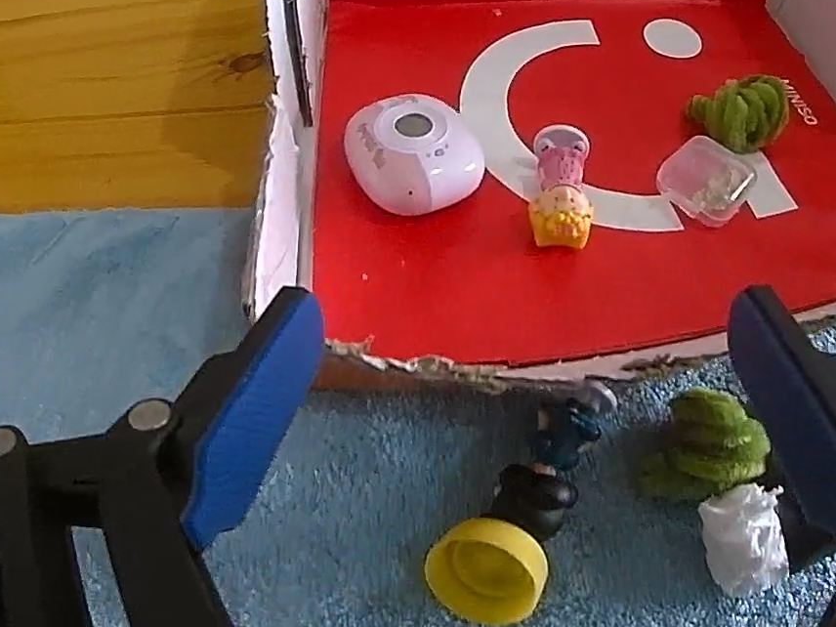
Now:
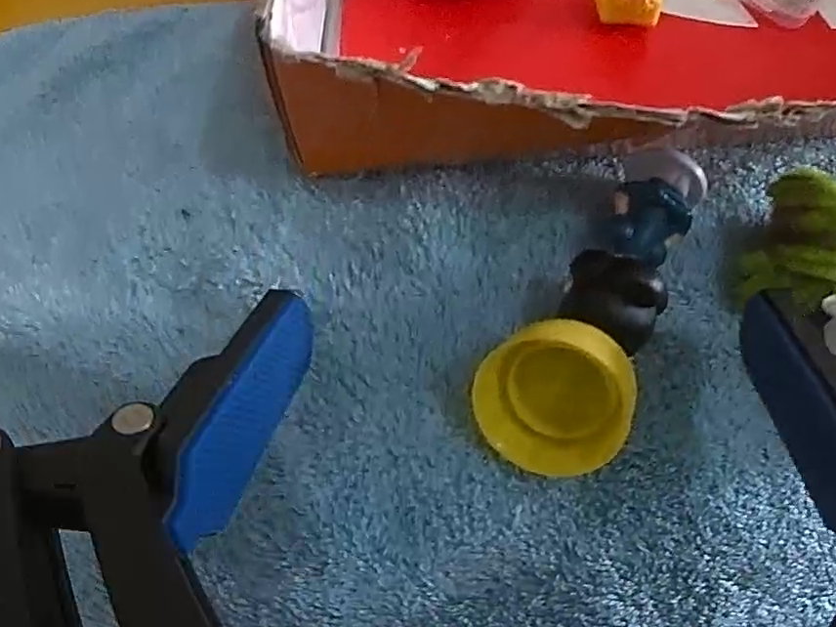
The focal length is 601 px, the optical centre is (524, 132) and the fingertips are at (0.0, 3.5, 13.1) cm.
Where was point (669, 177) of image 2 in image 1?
[583, 398]
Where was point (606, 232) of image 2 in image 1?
[530, 442]
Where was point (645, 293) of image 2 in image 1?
[554, 501]
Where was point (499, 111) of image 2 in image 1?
[435, 377]
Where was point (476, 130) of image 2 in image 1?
[420, 380]
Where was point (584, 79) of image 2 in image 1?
[516, 313]
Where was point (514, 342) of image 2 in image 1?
[453, 538]
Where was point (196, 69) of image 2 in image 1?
[191, 282]
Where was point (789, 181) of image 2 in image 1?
[683, 400]
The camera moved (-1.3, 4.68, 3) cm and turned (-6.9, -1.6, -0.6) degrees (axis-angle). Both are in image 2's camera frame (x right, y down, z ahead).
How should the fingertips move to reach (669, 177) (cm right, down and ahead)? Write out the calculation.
In image 1: (583, 398)
Lens distortion: too large to triangulate
Depth ~ 13.7 cm
Right of the camera = (x - centre x) * depth / focal length = (669 - 524) * 13.7 / 601 = 3.3 cm
Down from the camera = (y - centre y) * depth / focal length = (177 - 132) * 13.7 / 601 = 1.0 cm
From the fingertips = (right, down, depth) - fingertips = (3.3, 1.0, 13.7) - (0.0, 3.5, 13.1) = (3.3, -2.5, 0.6) cm
Between the fingers? no
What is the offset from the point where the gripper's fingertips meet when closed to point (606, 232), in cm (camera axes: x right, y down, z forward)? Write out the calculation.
In image 1: (530, 442)
Lens distortion: too large to triangulate
Depth ~ 13.2 cm
Right of the camera = (x - centre x) * depth / focal length = (606 - 524) * 13.2 / 601 = 1.8 cm
Down from the camera = (y - centre y) * depth / focal length = (232 - 132) * 13.2 / 601 = 2.2 cm
From the fingertips = (right, down, depth) - fingertips = (1.8, 2.2, 13.2) - (0.0, 3.5, 13.1) = (1.8, -1.3, 0.1) cm
Between the fingers? maybe
